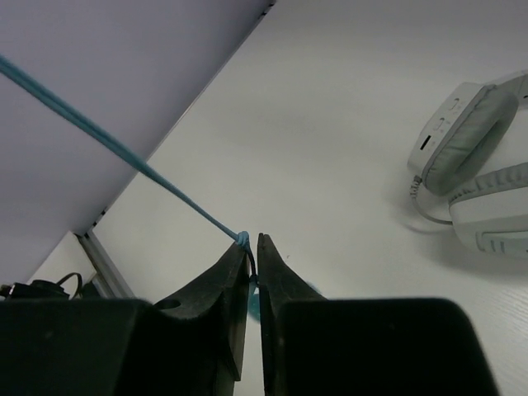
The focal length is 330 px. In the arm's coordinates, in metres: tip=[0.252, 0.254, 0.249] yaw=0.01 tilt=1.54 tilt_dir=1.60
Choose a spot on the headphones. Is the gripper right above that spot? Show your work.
Headphones: at (464, 131)
Spot straight below the gripper: (378, 348)
Error right in the image ~ 0.127 m
Error up in the image ~ 0.137 m
Image right, in the arm's axes = (cos(yaw), sin(yaw)) = (cos(0.01), sin(0.01)) = (1.000, 0.010)
Image up, in the arm's axes = (-sin(yaw), cos(yaw)) = (-0.010, 1.000)
Move = error right * image right + error up * image up = 0.127 * (1.000, 0.010) + 0.137 * (-0.010, 1.000) = (0.126, 0.138) m
New position = tip + move = (0.252, 0.254) + (0.126, 0.138) = (0.378, 0.392) m
Distance to move = sqrt(0.126**2 + 0.138**2) = 0.187 m
Lined up (within 0.02 m)? 0.187 >= 0.02, so no
